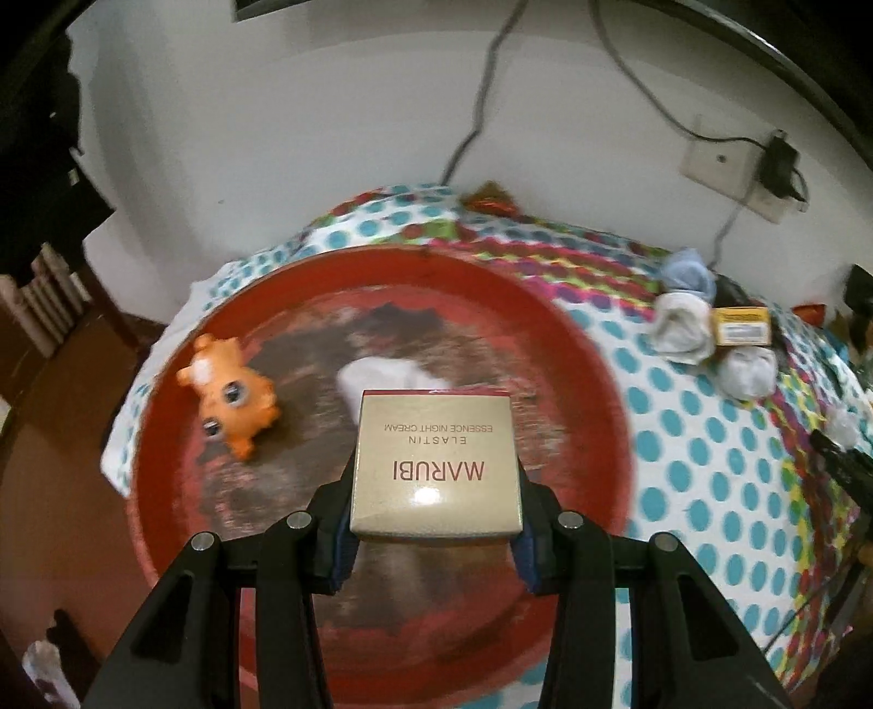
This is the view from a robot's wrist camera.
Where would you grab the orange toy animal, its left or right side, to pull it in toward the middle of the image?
right

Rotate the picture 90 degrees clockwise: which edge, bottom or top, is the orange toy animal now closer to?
top

